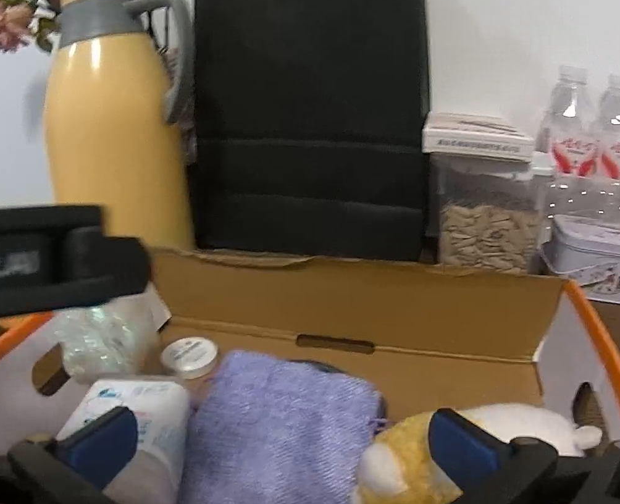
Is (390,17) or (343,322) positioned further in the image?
(390,17)

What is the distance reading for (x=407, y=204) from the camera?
0.453m

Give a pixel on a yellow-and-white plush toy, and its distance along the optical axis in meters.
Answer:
(407,482), 0.154 meters

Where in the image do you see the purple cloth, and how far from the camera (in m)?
(283, 438), 0.212 m

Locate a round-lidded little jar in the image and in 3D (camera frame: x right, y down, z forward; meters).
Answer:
(191, 355), at (-0.085, 0.073, 0.314)

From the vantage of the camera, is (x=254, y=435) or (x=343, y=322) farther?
(x=343, y=322)

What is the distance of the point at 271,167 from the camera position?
49.4 cm

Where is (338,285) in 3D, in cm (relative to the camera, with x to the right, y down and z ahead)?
(2.0, 2.3, 32.2)

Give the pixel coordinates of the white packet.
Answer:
[141,420]

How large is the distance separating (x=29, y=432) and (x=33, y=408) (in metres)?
0.015

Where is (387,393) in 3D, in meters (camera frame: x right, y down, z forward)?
(0.051, 0.091, 0.287)

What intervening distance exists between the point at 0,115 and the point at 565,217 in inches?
38.63

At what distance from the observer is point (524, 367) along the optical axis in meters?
0.302

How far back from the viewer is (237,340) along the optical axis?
34.6 centimetres

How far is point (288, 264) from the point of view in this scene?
32.6 cm

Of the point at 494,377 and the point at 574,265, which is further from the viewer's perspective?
the point at 574,265

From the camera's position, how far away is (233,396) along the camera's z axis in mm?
231

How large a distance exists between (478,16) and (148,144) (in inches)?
15.59

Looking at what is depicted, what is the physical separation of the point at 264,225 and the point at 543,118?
35.5cm

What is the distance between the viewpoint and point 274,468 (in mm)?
198

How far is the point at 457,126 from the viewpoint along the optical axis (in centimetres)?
40.3
